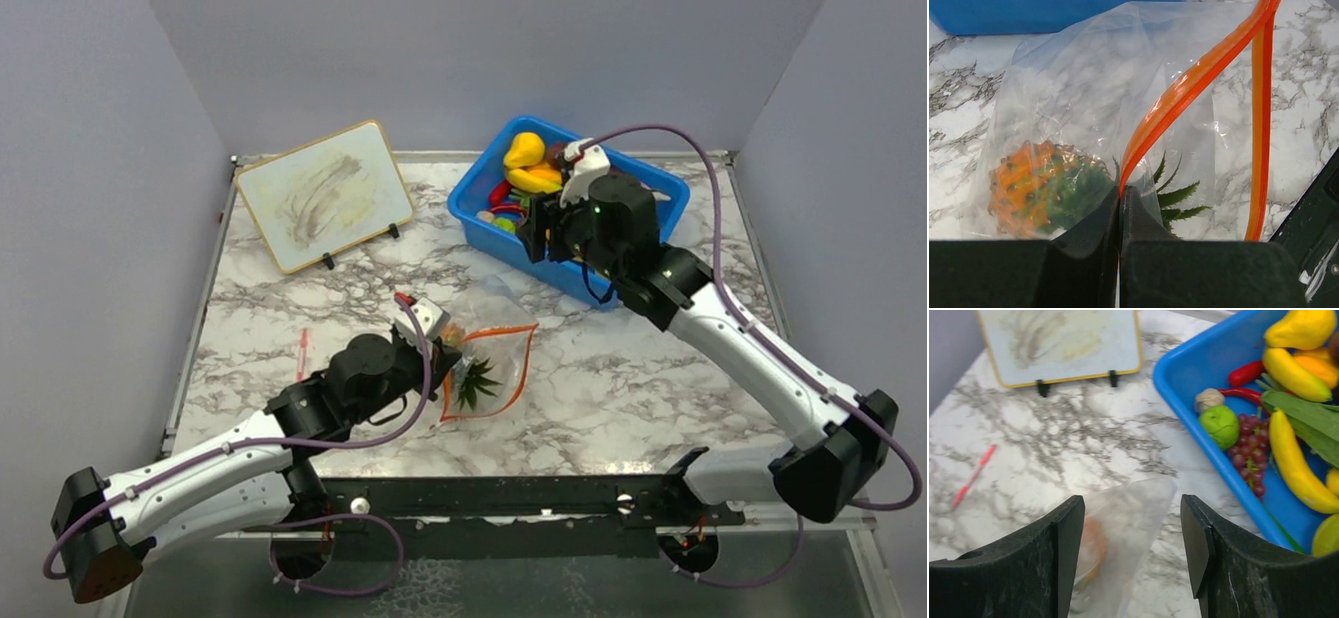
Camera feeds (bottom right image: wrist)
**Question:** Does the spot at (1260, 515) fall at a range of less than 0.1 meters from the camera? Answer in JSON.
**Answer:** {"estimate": false}

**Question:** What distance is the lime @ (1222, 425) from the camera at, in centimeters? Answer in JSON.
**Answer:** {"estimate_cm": 39.8}

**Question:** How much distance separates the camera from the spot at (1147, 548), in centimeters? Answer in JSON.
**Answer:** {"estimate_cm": 42.5}

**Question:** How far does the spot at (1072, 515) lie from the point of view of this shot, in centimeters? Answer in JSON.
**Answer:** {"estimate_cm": 12.2}

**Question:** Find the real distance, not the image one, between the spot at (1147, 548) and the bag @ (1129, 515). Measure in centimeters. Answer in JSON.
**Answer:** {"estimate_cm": 6.0}

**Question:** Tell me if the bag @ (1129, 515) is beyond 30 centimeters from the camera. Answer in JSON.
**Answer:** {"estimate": true}

